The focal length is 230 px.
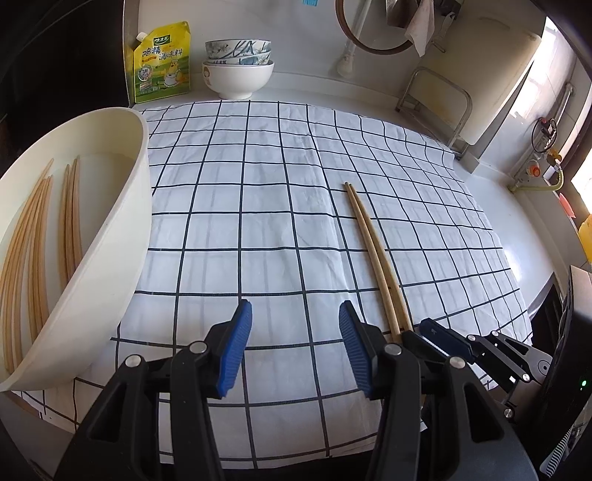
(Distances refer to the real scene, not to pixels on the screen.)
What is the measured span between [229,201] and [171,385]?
0.573ft

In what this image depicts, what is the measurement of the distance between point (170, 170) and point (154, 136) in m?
0.096

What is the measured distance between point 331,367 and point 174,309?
117 mm

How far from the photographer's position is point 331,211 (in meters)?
0.222

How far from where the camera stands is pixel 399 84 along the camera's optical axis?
445 millimetres

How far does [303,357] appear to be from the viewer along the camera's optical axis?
0.461 ft

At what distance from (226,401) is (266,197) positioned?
177mm

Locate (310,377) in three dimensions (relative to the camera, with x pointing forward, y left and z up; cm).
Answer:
(13.3, -1.0, -8.6)

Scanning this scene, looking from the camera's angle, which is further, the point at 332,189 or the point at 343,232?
the point at 332,189

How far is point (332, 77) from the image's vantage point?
424 mm

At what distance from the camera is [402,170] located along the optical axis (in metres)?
0.304

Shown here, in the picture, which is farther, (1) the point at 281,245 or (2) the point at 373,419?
(1) the point at 281,245

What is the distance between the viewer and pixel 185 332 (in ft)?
0.440

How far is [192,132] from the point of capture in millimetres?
260

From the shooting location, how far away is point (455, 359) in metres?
0.062

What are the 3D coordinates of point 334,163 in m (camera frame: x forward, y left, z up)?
(0.272, -0.049, 0.108)

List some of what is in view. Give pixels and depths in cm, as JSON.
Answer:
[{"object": "cream oval tub", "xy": [111, 259], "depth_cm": 8.8}]
